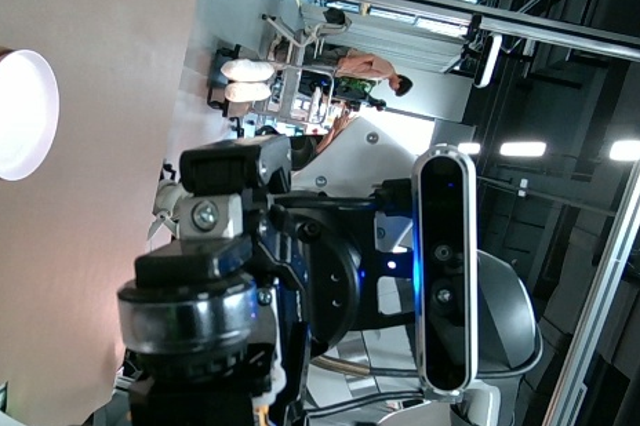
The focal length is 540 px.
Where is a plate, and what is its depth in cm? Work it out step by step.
Pixel: (14, 112)
Opposite edges: (15, 51), (15, 179)
Size in pixels = 179 - 51 = 128 px
Actual size ≈ 17.1 cm
Depth = focal length · actual size / size in pixels = 540 · 17.1 / 128 = 72.1 cm
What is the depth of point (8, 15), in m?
0.663
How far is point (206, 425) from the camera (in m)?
0.162
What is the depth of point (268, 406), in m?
0.177
